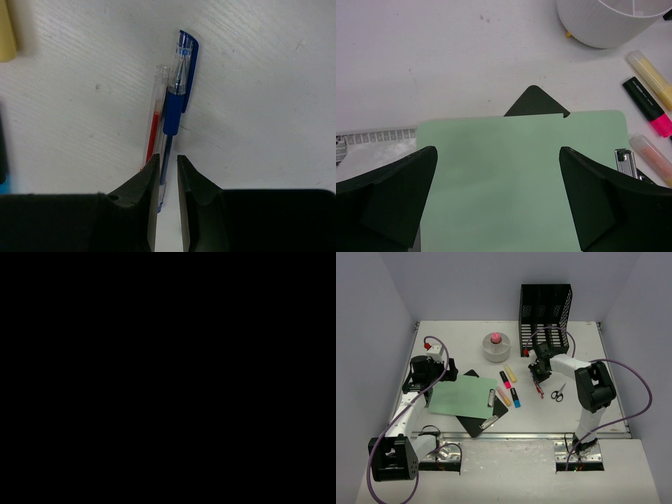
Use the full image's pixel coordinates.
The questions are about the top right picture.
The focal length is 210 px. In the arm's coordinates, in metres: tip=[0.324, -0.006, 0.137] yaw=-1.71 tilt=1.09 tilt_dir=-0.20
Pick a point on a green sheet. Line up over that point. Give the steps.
Green sheet: pixel (520, 173)
Going straight down, the gripper lands at: (491, 159)
Offset right in the image ≈ 0.039 m
Offset up in the image ≈ -0.018 m
Image right, in the arm's axes = (cos(yaw), sin(yaw)) = (cos(-1.71), sin(-1.71)) = (-0.139, -0.990)
Image up, in the arm's axes = (-sin(yaw), cos(yaw)) = (0.990, -0.139)
Move = offset right * image right + offset up * image up = 0.039 * (-0.139, -0.990) + (-0.018) * (0.990, -0.139) = (-0.023, -0.036) m
Target = tip + move = (0.324, -0.006) + (-0.023, -0.036) = (0.301, -0.042) m
Length of the move = sqrt((-0.023)^2 + (-0.036)^2) = 0.043 m
Lined up before moving (within 0.02 m)? 0.043 >= 0.02, so no
